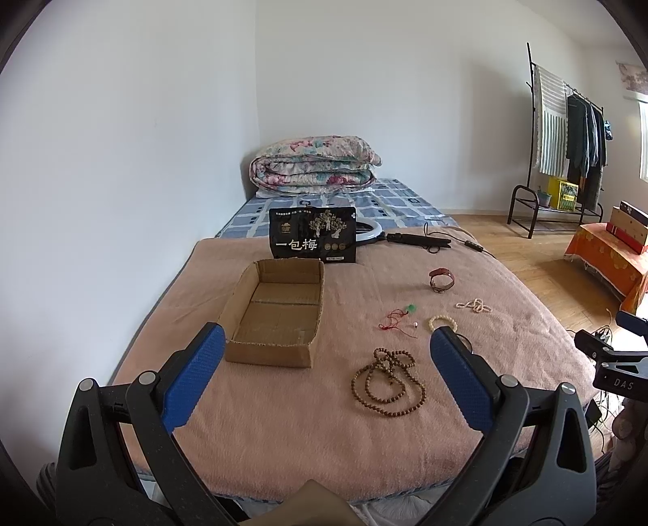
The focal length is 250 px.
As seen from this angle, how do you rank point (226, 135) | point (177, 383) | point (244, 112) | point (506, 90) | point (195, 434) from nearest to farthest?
point (177, 383) < point (195, 434) < point (226, 135) < point (244, 112) < point (506, 90)

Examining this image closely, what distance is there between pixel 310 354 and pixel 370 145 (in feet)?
5.673

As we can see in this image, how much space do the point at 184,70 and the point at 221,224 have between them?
67.2 cm

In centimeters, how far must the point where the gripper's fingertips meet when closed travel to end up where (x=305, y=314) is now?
37.7

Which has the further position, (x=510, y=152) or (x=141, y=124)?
(x=510, y=152)

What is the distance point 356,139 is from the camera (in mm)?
1297

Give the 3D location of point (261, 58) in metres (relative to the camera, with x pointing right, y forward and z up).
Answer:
(-0.468, 1.377, 1.451)

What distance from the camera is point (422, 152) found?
176.4cm

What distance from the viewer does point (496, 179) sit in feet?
6.020

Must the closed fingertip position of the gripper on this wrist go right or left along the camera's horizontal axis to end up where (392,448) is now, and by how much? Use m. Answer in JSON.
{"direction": "right", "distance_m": 0.089}

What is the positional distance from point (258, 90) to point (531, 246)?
2344 millimetres

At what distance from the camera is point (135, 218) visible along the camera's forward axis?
0.463m

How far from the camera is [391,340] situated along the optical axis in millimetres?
423

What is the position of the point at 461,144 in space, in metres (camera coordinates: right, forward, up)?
(1.142, 1.716, 0.926)

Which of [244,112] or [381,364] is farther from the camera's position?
[244,112]

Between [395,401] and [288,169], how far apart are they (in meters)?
1.270

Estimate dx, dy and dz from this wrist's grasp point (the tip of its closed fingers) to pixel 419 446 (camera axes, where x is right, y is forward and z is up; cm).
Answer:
(12.5, 11.0, -21.9)

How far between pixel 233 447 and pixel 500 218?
2.515 metres

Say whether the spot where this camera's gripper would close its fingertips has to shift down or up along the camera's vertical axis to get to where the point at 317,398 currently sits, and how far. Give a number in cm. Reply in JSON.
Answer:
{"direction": "down", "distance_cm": 17.9}

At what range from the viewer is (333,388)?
0.344 m

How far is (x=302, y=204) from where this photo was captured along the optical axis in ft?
4.078

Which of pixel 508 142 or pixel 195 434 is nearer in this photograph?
pixel 195 434

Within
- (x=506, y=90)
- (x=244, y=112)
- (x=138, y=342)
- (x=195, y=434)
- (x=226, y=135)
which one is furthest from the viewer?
(x=506, y=90)

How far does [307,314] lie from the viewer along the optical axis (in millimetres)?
493

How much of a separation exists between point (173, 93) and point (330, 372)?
2.779ft

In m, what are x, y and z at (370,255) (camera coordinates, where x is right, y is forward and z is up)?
(0.132, 0.719, 0.001)

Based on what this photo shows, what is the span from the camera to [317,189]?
55.07 inches
